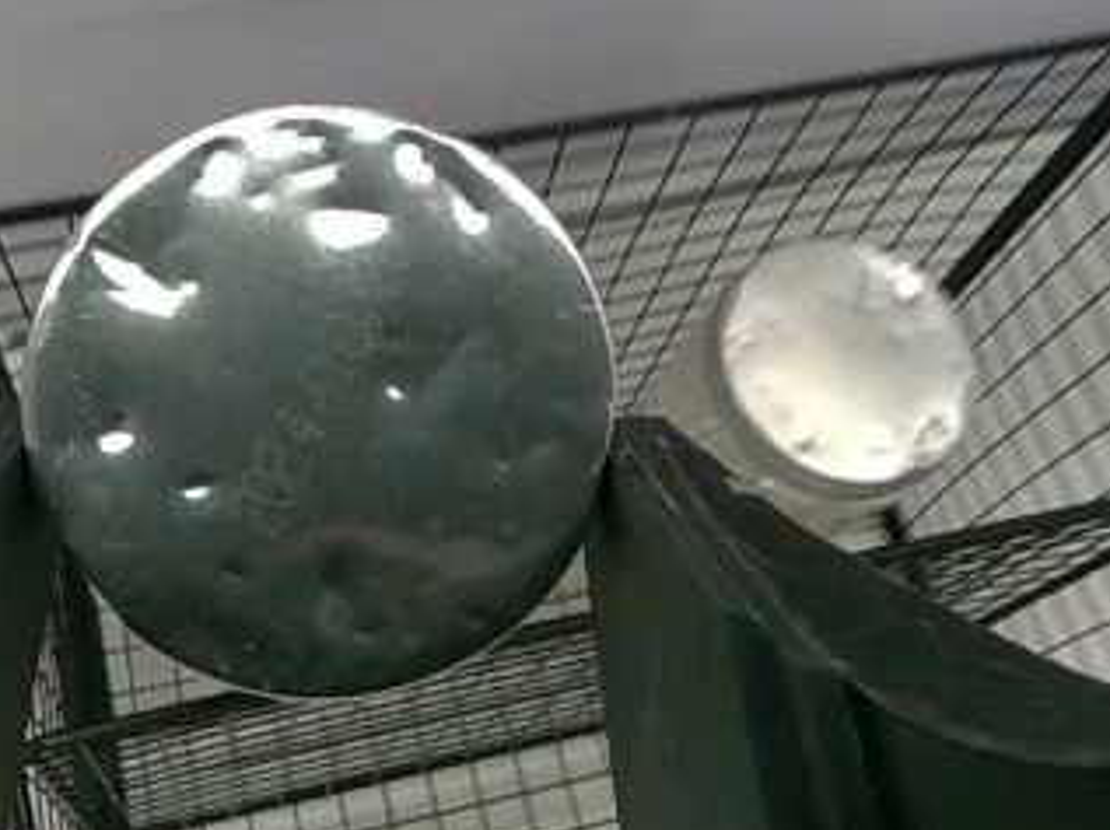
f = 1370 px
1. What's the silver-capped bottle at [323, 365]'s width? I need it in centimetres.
5.7 cm
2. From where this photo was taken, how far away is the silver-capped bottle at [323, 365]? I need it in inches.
5.2 in
